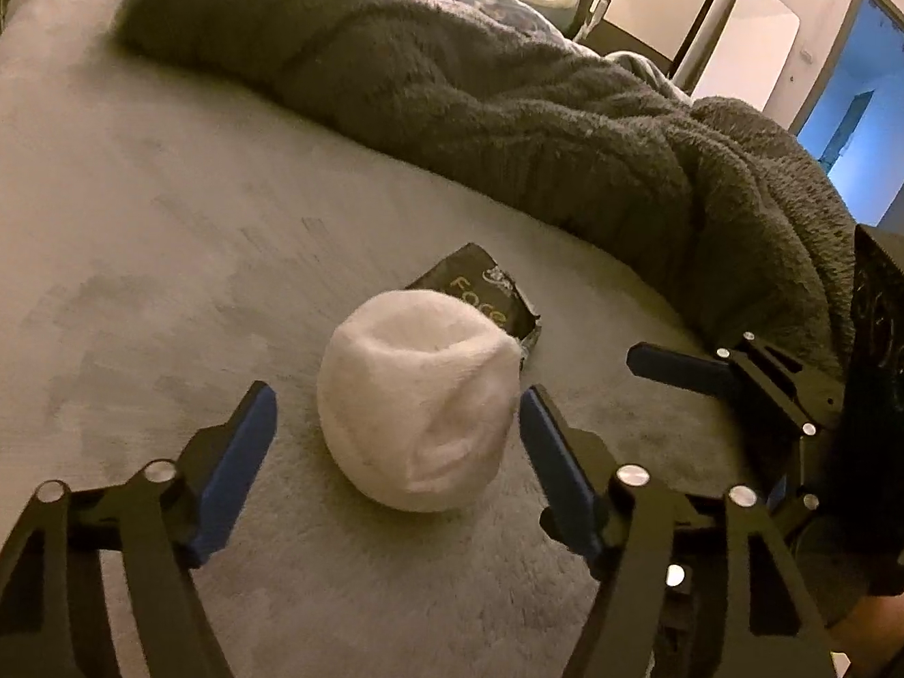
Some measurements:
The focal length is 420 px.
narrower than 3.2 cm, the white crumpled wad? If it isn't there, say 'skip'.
no
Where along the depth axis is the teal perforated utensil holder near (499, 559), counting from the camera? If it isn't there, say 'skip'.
skip
